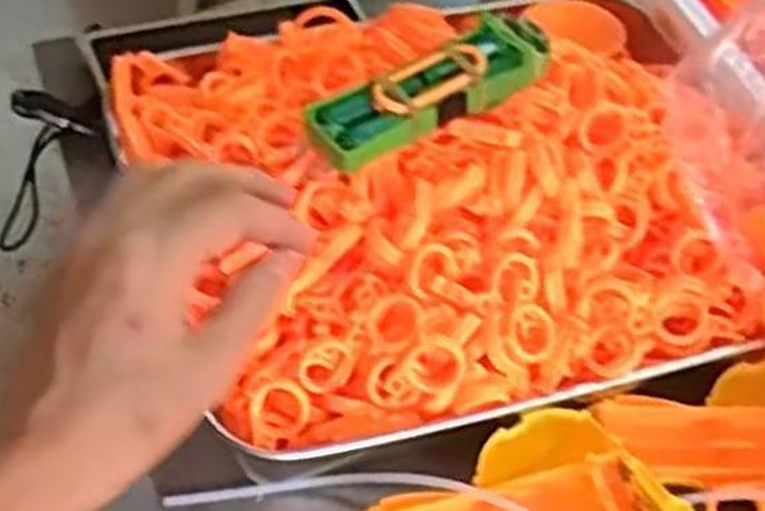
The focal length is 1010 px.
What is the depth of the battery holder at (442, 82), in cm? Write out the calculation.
Opposite edges: (319, 150), (542, 31)
Real size ≈ 10.8 cm
Apparent size = √((542 - 319)² + (150 - 31)²) = 253 px
Distance from the camera = focal length · real size / apparent size = 1010 · 10.8 / 253 = 43.1 cm
